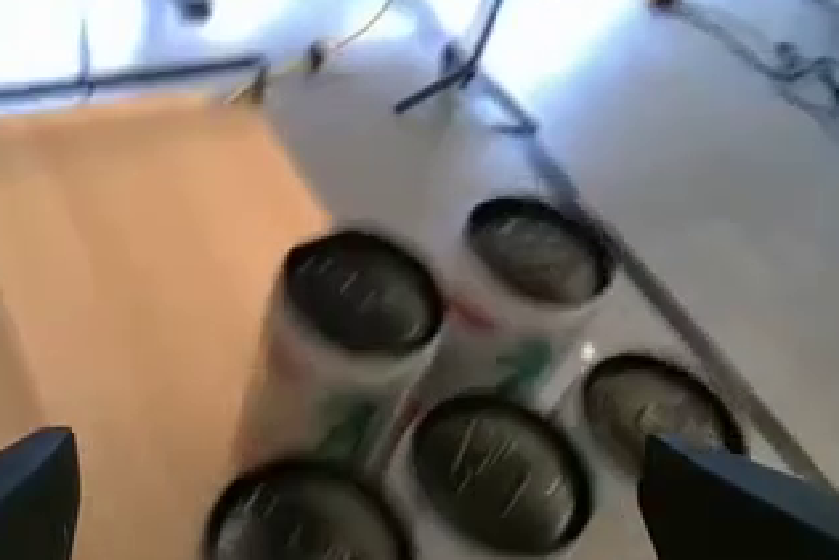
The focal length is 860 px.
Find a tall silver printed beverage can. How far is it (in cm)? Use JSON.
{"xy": [351, 327], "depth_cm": 26.3}
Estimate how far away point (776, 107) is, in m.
2.697
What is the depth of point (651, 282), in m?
2.056
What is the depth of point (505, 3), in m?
2.782
